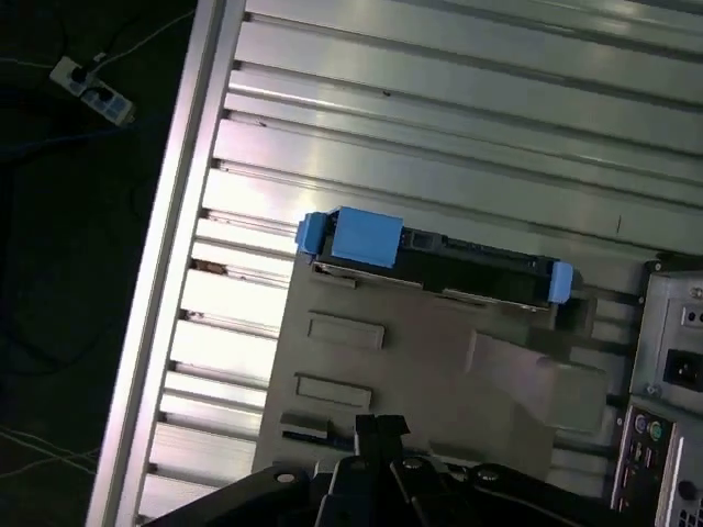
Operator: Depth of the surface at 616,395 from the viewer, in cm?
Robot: 33.2 cm
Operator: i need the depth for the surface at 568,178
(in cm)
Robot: 33.8 cm
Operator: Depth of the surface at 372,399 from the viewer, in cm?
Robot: 32.3 cm
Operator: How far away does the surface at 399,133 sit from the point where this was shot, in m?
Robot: 0.339 m
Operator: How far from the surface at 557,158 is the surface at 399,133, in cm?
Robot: 12.5 cm
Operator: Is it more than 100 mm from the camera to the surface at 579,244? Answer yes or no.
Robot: yes
